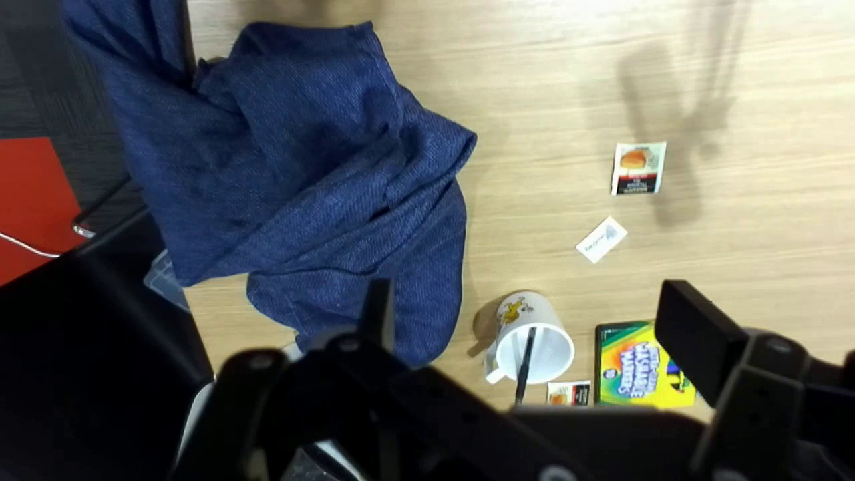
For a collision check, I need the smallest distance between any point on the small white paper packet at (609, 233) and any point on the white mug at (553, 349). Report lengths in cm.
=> 6.9
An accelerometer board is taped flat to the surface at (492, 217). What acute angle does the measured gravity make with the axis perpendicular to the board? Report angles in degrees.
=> 0
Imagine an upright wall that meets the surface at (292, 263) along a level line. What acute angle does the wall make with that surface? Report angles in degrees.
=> 63
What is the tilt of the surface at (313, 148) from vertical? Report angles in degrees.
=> 84
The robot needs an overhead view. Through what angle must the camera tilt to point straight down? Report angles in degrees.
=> 29
